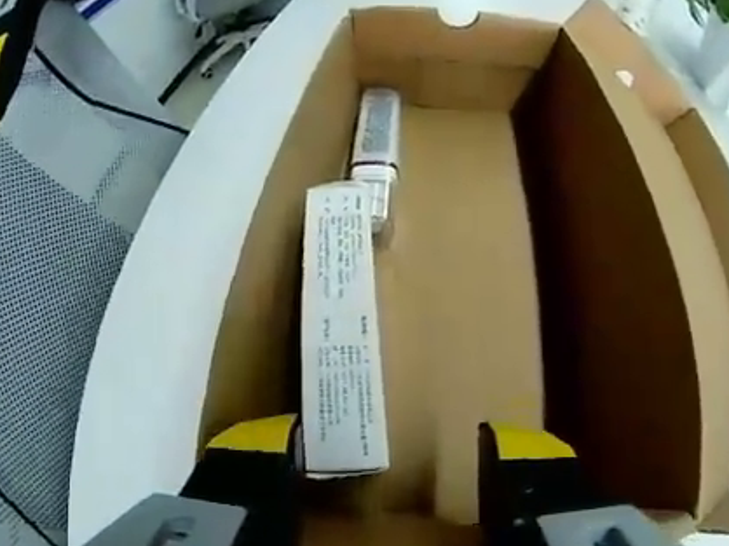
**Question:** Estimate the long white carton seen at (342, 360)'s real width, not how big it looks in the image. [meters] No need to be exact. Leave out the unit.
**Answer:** 0.03

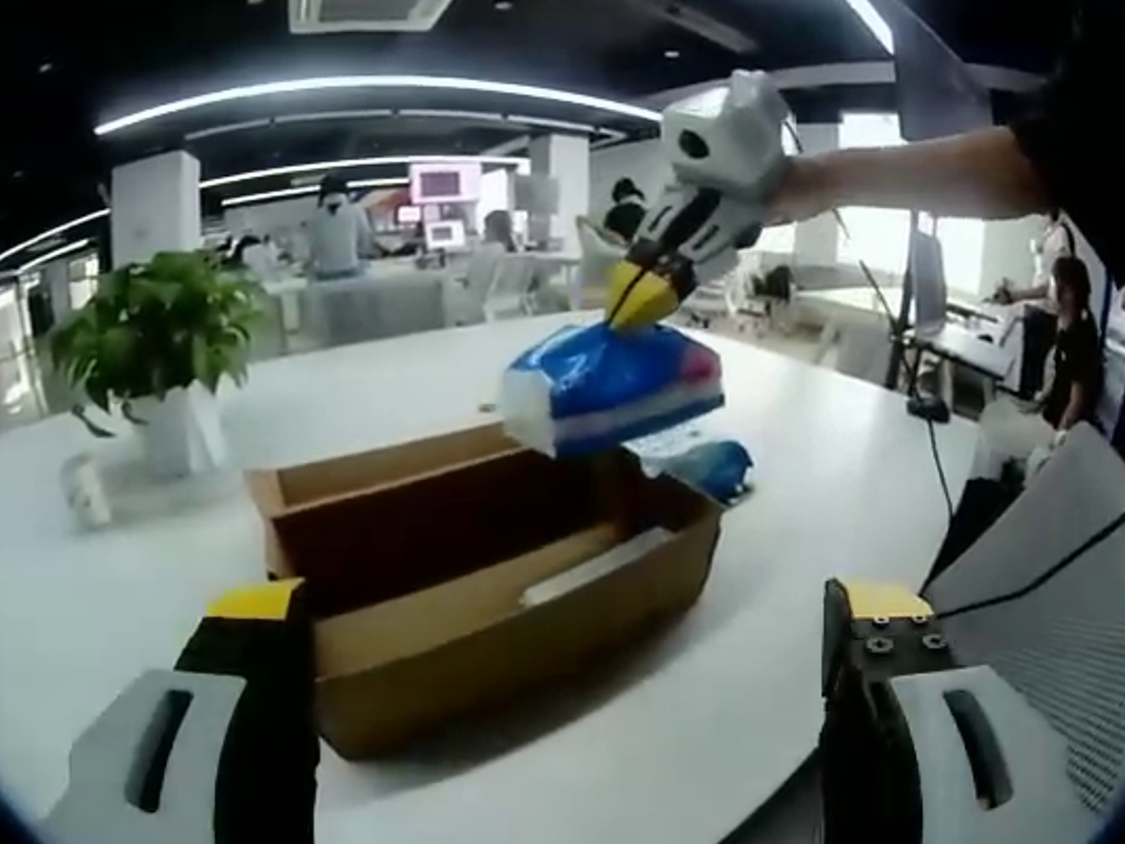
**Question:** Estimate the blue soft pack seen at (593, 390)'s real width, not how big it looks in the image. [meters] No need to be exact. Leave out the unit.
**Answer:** 0.08

